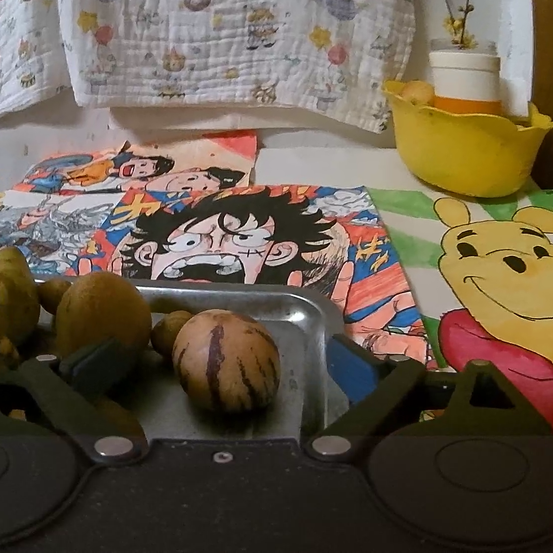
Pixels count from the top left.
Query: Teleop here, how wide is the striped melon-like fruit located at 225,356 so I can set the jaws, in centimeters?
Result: 4.8cm.
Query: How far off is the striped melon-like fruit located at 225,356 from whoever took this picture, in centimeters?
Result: 15.3cm.
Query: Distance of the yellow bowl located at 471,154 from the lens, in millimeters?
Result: 288mm.
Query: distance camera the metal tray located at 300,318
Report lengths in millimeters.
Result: 218mm.
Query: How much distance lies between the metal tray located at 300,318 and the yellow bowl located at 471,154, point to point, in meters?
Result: 0.240m.
